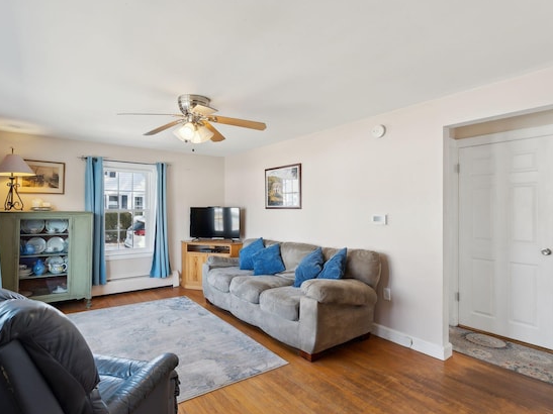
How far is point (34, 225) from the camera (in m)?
4.051
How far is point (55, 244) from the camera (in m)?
4.219
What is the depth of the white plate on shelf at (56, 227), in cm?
420.7
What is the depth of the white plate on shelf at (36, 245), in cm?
410.9
